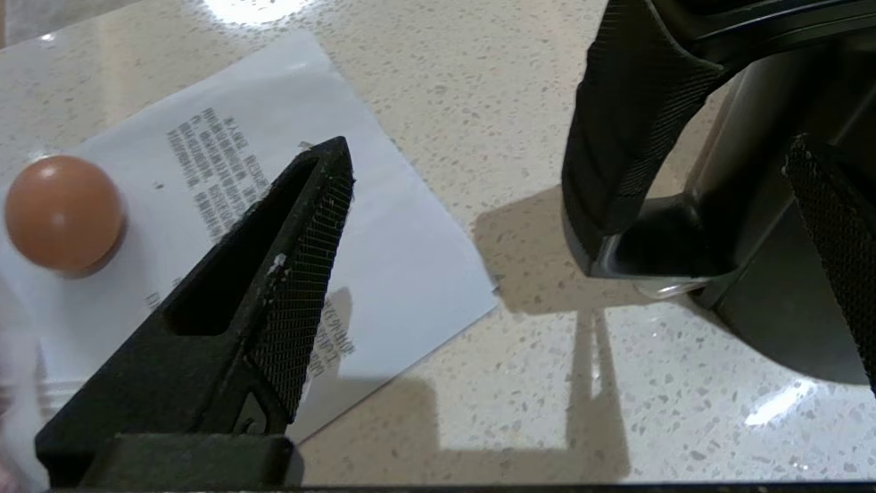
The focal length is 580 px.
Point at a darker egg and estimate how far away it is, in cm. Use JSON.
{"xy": [63, 213], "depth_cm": 25.4}
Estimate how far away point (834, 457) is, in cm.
21.3
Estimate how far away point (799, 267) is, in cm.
18.5
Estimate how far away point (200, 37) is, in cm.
35.4
